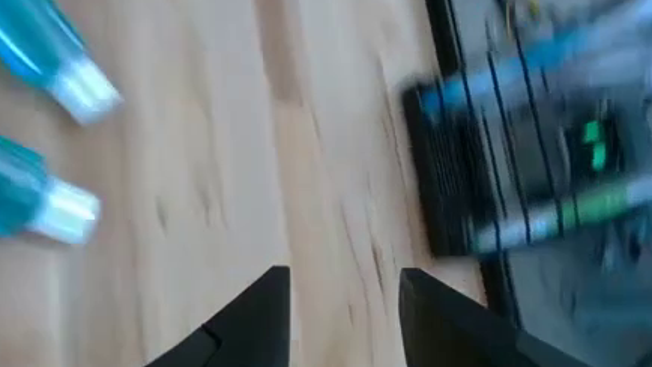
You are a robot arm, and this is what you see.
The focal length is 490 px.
For alignment with the caddy @ 526,172, what lateral step should the arm take? Reply in plain English.
About 173 millimetres right.

What advance is still needed to bring the fingertips level with the caddy @ 526,172? Reply in plain English.
Around 284 millimetres forward.

